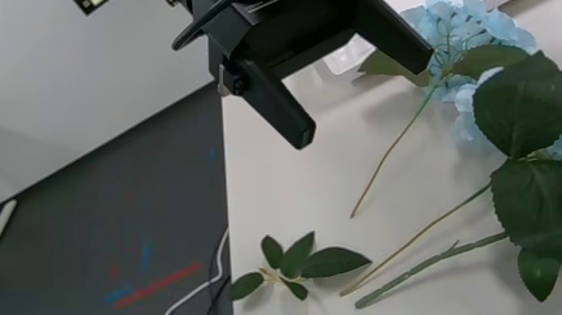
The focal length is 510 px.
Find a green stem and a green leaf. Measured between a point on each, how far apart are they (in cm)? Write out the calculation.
Green stem: at (454, 250), depth ≈ 46.2 cm
Green leaf: at (530, 104), depth ≈ 45.8 cm
Gap in the image plane ≈ 14.8 cm
Depth gap = 46.2 - 45.8 = 0.4 cm
Straight-line distance = √(gap in the image plane² + depth gap²) = √(14.8² + 0.4²) = 14.8 cm
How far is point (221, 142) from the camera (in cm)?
234.9
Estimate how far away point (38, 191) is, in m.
2.94
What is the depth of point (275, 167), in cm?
71.5
